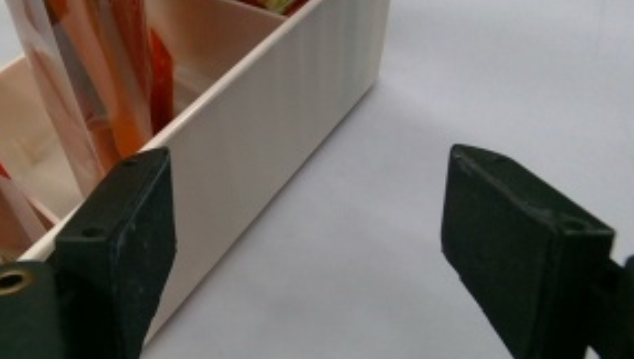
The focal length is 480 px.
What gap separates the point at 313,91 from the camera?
0.197 metres

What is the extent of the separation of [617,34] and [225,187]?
258 mm

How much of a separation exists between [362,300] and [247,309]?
0.046 meters

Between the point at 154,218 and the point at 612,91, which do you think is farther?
the point at 612,91

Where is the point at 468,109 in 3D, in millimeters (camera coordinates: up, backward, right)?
(37, -260, 79)

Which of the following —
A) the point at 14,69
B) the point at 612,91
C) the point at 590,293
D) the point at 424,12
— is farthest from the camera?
the point at 424,12

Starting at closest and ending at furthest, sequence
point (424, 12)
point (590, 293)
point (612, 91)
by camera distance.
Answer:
point (590, 293) → point (612, 91) → point (424, 12)

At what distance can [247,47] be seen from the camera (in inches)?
9.28

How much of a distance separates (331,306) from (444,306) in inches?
1.71

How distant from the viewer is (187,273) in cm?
17.8

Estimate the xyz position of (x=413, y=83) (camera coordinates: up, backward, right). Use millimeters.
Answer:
(54, -274, 53)

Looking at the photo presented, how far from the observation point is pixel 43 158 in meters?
0.241

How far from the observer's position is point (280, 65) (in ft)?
0.536

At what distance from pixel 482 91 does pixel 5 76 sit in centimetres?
24.4

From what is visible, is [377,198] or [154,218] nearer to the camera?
[154,218]

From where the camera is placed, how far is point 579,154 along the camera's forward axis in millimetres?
240

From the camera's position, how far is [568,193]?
226mm

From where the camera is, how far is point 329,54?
19.4 cm

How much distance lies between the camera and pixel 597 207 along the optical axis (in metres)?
0.221

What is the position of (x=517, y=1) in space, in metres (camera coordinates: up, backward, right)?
(0.117, -0.319, 0.130)

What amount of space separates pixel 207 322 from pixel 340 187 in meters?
0.085

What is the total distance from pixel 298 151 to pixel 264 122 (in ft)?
0.140
